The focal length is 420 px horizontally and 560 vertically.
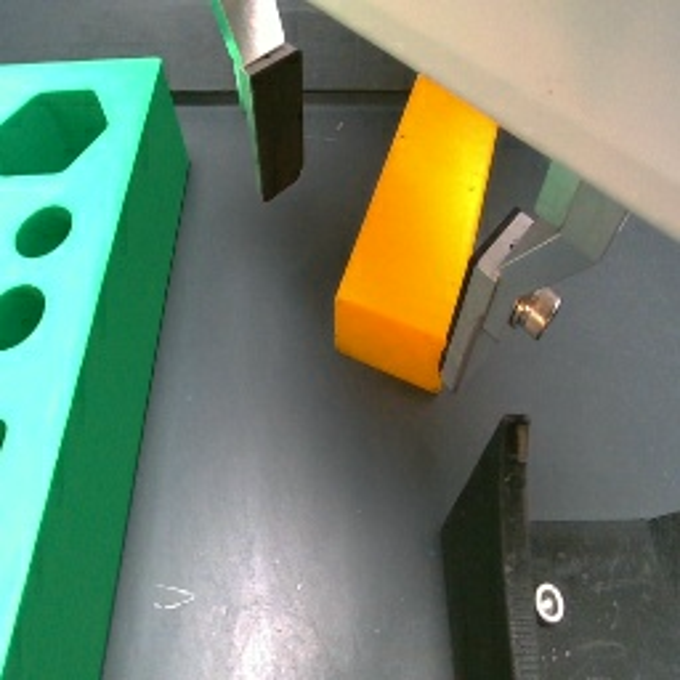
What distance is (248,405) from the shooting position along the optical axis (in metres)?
0.185

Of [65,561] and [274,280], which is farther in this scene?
[274,280]

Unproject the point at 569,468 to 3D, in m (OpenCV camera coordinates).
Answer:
(0.098, 0.039, 0.170)

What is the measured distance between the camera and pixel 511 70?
0.211 feet

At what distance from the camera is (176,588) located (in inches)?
6.07

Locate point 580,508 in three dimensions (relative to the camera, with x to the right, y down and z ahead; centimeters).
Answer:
(9.9, 4.9, 16.3)

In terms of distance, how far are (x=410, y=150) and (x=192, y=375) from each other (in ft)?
0.440

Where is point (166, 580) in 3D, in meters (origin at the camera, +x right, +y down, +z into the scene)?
(-0.062, 0.067, 0.155)

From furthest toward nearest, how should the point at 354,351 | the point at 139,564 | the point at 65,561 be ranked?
the point at 354,351 > the point at 139,564 > the point at 65,561

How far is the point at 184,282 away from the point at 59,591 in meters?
0.122

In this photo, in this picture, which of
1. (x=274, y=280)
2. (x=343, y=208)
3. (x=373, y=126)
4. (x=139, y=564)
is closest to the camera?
(x=139, y=564)

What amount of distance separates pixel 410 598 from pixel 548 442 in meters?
0.078

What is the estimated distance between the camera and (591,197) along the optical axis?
0.087 m

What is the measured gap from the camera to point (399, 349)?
0.175 m

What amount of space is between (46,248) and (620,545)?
0.808 ft

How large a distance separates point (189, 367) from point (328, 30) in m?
0.184

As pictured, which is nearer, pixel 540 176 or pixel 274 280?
pixel 274 280

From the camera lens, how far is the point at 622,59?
2.11 inches

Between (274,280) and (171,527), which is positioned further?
(274,280)

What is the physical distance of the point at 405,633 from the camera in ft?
0.481

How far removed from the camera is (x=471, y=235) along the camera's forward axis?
18.4cm

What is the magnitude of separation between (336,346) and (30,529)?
0.402 ft

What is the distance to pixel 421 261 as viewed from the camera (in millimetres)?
177
